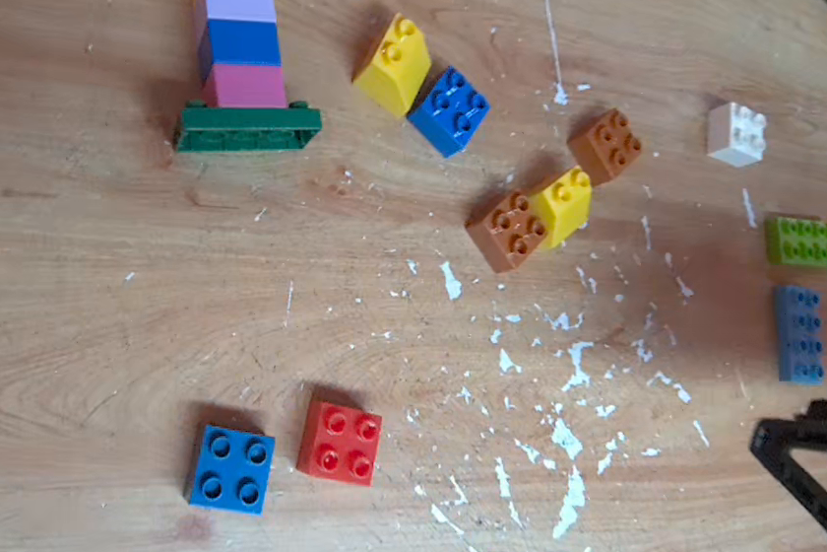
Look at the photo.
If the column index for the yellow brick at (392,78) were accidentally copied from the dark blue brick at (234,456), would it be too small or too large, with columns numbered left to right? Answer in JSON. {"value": "too small"}
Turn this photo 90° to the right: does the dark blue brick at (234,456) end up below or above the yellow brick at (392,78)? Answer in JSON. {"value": "above"}
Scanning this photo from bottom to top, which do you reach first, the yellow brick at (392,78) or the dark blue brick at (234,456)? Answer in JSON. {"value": "the dark blue brick"}
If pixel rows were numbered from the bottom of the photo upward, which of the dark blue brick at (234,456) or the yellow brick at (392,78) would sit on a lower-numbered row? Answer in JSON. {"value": "the dark blue brick"}
